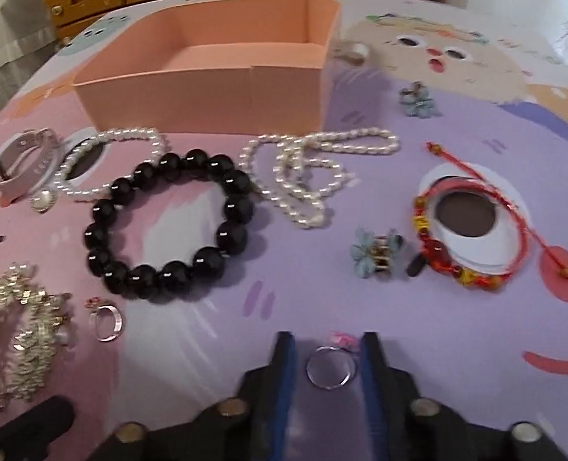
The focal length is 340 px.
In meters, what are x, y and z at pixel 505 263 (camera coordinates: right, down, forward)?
(0.106, 0.015, 0.139)

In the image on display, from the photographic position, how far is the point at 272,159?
0.18 m

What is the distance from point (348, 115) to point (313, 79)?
0.05 metres

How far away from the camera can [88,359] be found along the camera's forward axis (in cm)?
13.1

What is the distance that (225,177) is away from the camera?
6.49 inches

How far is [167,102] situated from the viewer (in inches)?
7.38

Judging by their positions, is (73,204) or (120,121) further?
(120,121)

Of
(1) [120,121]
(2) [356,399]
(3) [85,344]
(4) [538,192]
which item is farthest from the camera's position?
(1) [120,121]

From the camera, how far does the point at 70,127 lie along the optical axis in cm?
23.6

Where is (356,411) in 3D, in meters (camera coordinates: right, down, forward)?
(0.026, 0.067, 0.112)

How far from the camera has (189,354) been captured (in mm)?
130

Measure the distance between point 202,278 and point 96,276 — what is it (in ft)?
0.21

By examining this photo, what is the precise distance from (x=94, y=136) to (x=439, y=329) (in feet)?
0.80

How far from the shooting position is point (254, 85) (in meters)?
0.17

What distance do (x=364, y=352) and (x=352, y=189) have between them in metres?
0.09

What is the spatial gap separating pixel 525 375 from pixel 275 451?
0.11m

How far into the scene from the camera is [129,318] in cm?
14.1

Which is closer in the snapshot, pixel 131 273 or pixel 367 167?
pixel 131 273

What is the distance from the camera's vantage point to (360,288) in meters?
0.14

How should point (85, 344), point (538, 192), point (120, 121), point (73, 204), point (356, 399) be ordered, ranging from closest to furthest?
point (356, 399) < point (85, 344) < point (538, 192) < point (73, 204) < point (120, 121)

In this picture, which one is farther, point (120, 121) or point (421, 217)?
point (120, 121)

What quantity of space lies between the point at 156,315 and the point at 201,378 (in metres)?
0.04

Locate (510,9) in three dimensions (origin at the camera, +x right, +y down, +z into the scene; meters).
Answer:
(0.310, -0.333, 0.335)
